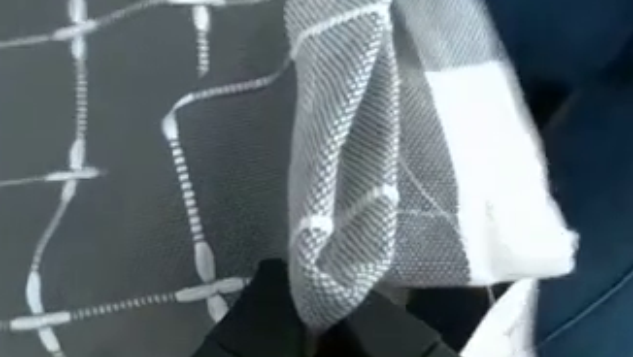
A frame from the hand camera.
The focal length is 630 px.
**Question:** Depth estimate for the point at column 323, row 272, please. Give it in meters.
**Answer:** The point at column 323, row 272 sits about 0.092 meters away.

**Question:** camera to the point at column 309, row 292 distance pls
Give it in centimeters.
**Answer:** The camera is 8.7 centimeters from the point at column 309, row 292.

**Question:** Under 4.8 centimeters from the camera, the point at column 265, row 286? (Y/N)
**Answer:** N.

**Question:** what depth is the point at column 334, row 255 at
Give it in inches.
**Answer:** Roughly 3.8 inches.

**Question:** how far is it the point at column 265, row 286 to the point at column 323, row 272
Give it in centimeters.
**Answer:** About 0.9 centimeters apart.

